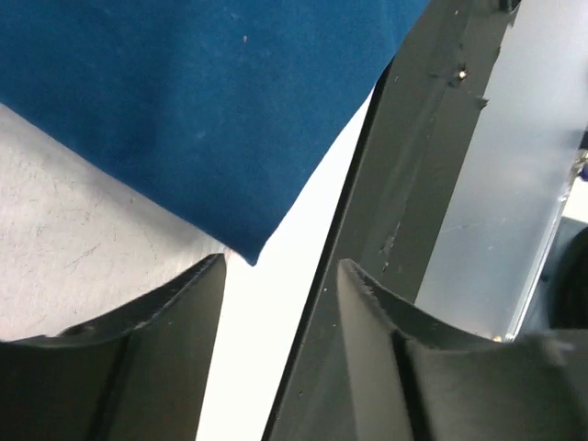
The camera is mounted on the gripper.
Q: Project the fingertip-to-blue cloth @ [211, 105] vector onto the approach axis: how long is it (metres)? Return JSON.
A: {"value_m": 0.050}
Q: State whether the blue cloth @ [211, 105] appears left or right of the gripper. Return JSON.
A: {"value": "left"}
